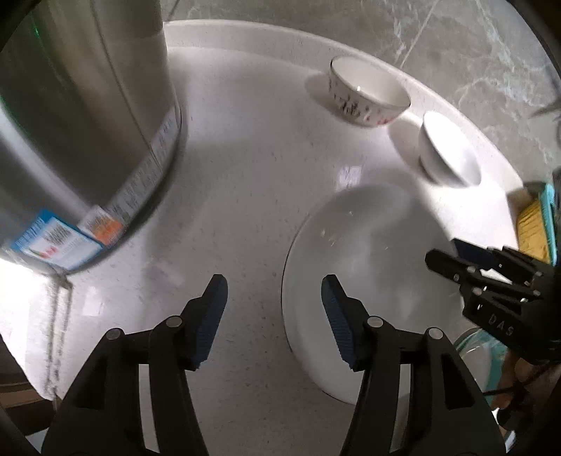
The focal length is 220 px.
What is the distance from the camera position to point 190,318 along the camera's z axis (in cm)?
7.7

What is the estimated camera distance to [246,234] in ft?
0.59

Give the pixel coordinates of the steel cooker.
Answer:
(81, 123)

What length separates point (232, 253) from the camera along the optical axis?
0.17 metres

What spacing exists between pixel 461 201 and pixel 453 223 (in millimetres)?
67

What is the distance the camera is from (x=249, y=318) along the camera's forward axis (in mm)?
157

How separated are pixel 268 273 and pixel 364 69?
313 mm

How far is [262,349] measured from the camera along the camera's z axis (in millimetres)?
151

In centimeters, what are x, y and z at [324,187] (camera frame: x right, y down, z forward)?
(4.8, -3.9, 20.9)

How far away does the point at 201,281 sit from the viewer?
0.530ft

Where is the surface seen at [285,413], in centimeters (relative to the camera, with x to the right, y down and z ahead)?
(0.8, 15.8, 13.3)

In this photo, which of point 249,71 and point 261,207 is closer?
point 261,207

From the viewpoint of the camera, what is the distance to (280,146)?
0.22 metres

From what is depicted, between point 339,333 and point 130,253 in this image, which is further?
point 130,253

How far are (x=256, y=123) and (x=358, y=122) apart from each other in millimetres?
140

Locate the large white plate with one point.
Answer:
[368,281]

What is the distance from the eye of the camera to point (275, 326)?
158mm

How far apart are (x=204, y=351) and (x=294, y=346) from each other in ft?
0.21
